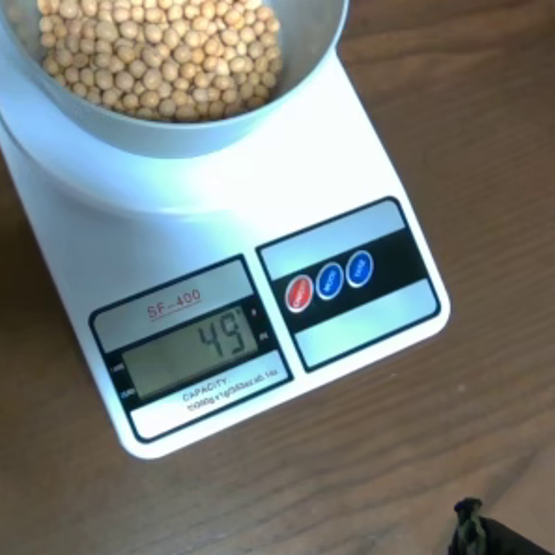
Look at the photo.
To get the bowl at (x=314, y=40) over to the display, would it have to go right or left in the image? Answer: left
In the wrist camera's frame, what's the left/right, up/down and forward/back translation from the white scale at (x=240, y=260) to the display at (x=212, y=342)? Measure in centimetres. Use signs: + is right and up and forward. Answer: (-1.1, -3.3, -0.5)
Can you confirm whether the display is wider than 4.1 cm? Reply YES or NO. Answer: NO
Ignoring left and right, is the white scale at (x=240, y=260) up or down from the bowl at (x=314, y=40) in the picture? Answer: down
